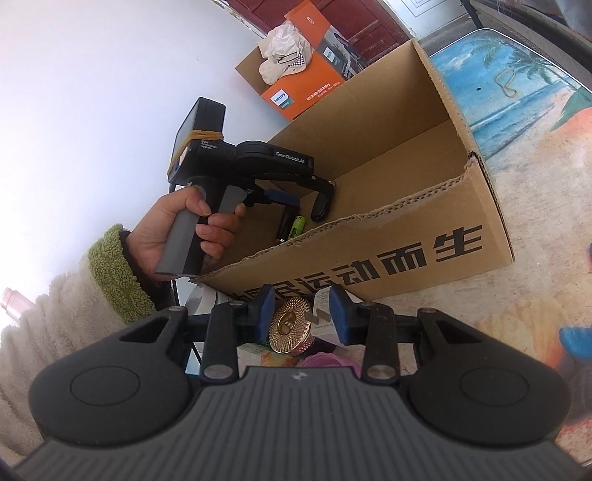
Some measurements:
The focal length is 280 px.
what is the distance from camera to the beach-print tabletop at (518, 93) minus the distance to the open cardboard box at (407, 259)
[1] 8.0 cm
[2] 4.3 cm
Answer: [2]
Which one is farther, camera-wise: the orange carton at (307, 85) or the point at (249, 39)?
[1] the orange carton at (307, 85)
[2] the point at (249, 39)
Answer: [2]
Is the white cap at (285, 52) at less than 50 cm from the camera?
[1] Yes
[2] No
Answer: [2]
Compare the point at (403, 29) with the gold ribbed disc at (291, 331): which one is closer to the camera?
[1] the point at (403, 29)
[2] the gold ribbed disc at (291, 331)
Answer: [2]
